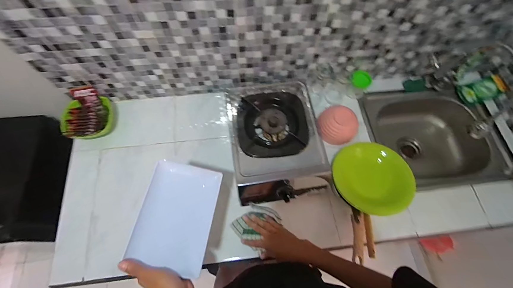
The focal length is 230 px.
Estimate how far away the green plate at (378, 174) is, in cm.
70.2
